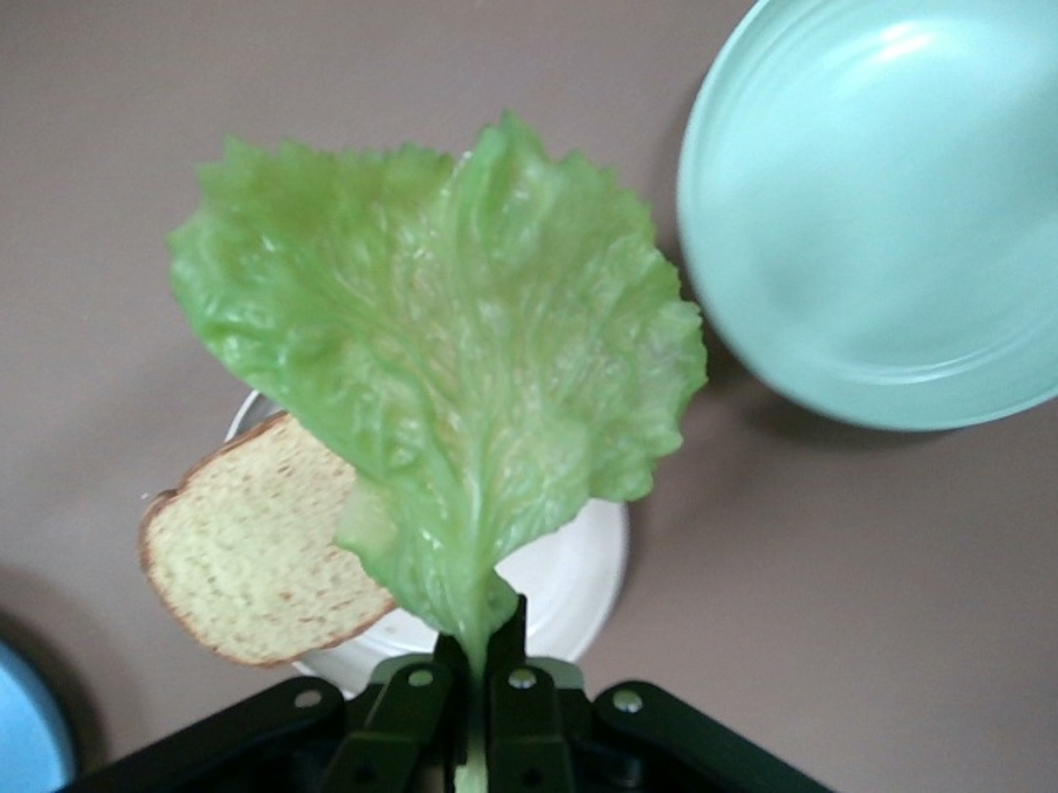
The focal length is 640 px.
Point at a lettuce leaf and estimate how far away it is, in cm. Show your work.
Location: (445, 382)
Opposite edges: (255, 148), (623, 502)
Size in the image = √((623 − 255)² + (502 − 148)²) = 511 px
Actual size ≈ 10.4 cm
Distance = focal length × actual size / size in the image = 640 × 10.4 / 511 = 13.0 cm
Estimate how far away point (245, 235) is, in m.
0.121
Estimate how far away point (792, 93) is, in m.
0.266
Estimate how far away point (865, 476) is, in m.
0.299
